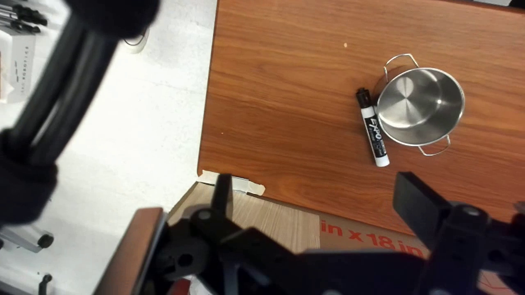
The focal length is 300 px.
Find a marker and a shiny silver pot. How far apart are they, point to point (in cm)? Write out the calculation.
Marker: at (369, 115), depth: about 43.5 cm
Shiny silver pot: at (421, 96), depth: about 41.9 cm
Gap across the image: about 7.2 cm
Depth gap = 43.5 - 41.9 = 1.6 cm
Straight-line distance = sqrt(gap across the image^2 + depth gap^2) = sqrt(7.2^2 + 1.6^2) = 7.4 cm
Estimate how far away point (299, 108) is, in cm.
47.1
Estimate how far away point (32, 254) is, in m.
2.01
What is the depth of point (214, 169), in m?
0.54
